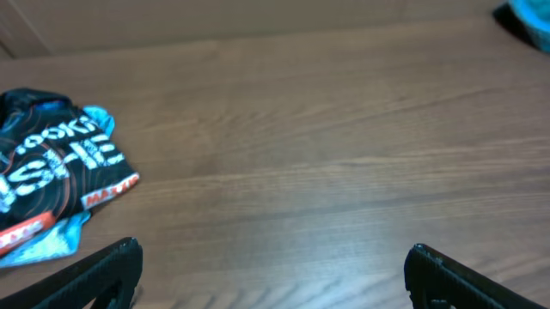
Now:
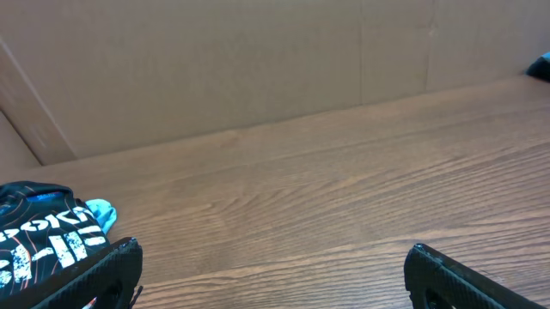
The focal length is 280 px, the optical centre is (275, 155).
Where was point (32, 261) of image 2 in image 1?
[64, 163]
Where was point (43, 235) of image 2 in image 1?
[64, 143]
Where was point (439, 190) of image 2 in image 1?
[380, 126]
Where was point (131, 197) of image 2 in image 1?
[123, 106]
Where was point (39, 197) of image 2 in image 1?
[45, 107]
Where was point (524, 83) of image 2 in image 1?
[487, 26]
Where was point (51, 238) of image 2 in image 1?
[71, 145]
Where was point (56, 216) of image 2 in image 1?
[68, 126]
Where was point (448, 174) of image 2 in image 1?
[391, 113]
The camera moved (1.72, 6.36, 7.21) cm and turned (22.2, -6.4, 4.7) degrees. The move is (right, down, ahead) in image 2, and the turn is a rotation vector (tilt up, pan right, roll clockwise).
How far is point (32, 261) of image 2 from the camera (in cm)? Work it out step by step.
In image 1: (64, 163)
Lens distortion: small
Corrected for the turn = (64, 163) rotated by (-22.2, 6.4, -4.7) degrees = (98, 291)
Disparity in x = 98 - 32 = 66 px
Pixels from centre = 98 - 275 = -177 px
Depth = (focal length * move right - pixels from centre * move ahead) / disparity = (280 * 1.72 - (-177) * 7.21) / 66 = (481.6 - (-1276.17)) / 66 = 1757.77 / 66 = 26.6 cm
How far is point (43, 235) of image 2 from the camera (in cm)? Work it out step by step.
In image 1: (64, 143)
Lens distortion: small
Corrected for the turn = (64, 143) rotated by (-22.2, 6.4, -4.7) degrees = (101, 269)
Disparity in x = 101 - 43 = 58 px
Pixels from centre = 101 - 275 = -174 px
Depth = (focal length * move right - pixels from centre * move ahead) / disparity = (280 * 1.72 - (-174) * 7.21) / 58 = (481.6 - (-1254.54)) / 58 = 1736.14 / 58 = 29.9 cm
